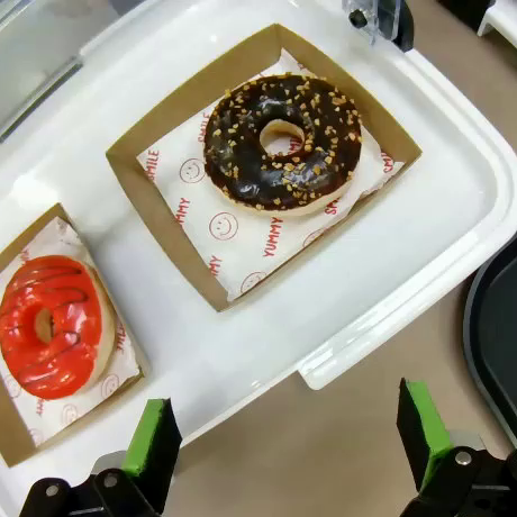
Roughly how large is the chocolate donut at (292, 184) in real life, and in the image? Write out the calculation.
Actual size ≈ 8.7 cm
Edge pixels: (205, 144), (360, 144)
Size in the image = 360 − 205 = 155 px
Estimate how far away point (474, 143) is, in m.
0.209
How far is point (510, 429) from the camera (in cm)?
19.7
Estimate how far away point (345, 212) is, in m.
0.226
